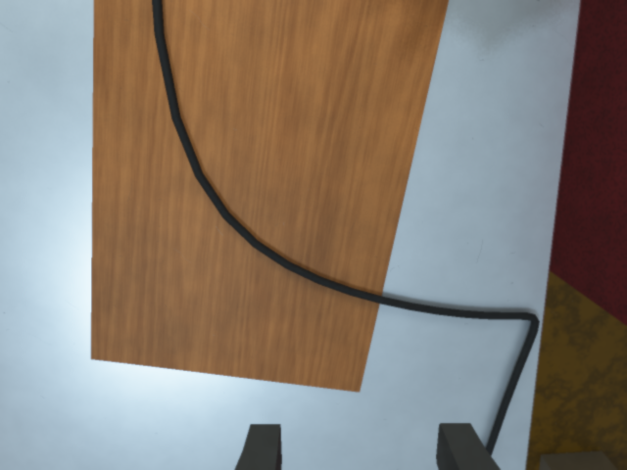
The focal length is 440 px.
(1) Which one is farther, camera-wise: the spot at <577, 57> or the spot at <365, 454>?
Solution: the spot at <577, 57>
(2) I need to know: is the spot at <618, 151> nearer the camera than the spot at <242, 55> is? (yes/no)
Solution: no
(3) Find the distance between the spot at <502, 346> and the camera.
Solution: about 36.0 centimeters
